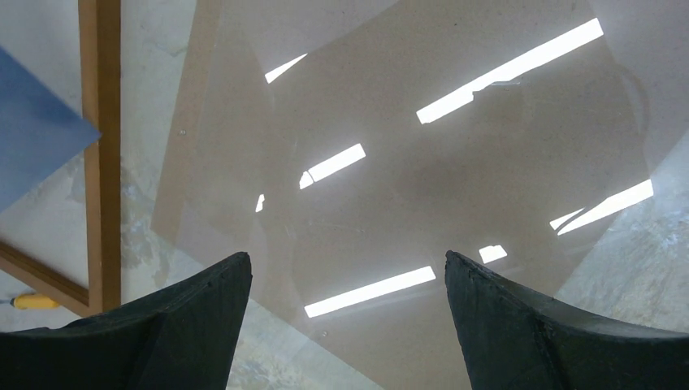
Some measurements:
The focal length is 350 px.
Find the real distance, not the image one, between the surface at (271, 17) and the surface at (414, 43).
=> 9.9cm
From where this photo was taken, how far away is the surface at (414, 43)?
=> 20.4cm
Which one is more distant from the lens: the surface at (541, 257) or the surface at (540, 34)?
=> The surface at (541, 257)
camera distance: the surface at (271, 17) less than the surface at (504, 366)?
=> No
Can you tell how far the surface at (387, 123) is from the camera?
=> 22.2cm
From where this photo was taken, how far away is the surface at (254, 79)?
=> 24.8cm
Say how far the surface at (504, 366) is from the surface at (540, 34).
=> 16.9cm
